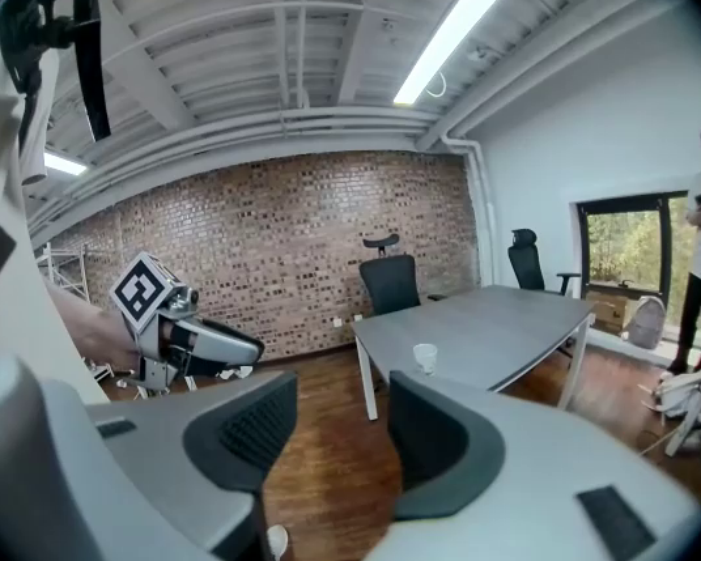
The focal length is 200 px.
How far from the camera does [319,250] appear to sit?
6.857 ft

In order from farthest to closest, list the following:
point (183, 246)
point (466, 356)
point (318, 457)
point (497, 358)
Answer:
point (183, 246) > point (318, 457) > point (466, 356) > point (497, 358)

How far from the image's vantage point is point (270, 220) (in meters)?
1.946

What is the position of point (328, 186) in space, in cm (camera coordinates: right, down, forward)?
(-23.5, -103.8, 203.4)

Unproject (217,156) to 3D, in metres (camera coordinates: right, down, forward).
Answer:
(-1.483, -1.388, 1.722)

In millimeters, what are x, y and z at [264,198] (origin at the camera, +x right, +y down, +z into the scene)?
(-915, -881, 1909)

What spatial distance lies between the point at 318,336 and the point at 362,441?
129.0cm

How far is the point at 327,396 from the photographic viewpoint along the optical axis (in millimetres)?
1535

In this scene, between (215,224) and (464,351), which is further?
(215,224)

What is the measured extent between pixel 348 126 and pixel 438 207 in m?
1.475

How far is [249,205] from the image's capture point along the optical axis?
188.3 centimetres

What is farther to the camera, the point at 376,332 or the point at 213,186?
the point at 213,186

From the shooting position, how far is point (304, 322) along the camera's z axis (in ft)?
7.050

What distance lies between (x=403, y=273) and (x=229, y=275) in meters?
1.771

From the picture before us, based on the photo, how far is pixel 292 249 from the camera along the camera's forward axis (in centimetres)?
202.9

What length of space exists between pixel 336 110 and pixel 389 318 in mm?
1890

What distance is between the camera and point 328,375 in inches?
72.11

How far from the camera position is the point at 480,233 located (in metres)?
2.331

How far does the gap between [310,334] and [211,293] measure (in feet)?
3.956

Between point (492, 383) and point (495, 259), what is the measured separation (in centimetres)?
215.3

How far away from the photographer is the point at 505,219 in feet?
6.361

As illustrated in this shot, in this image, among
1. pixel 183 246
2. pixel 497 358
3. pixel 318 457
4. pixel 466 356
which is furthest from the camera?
pixel 183 246
